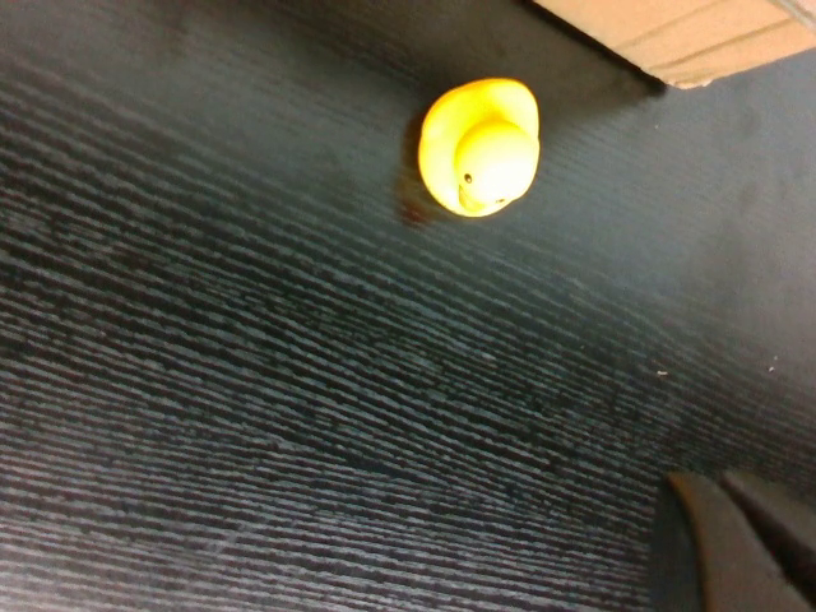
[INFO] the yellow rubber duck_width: 1.7 inches
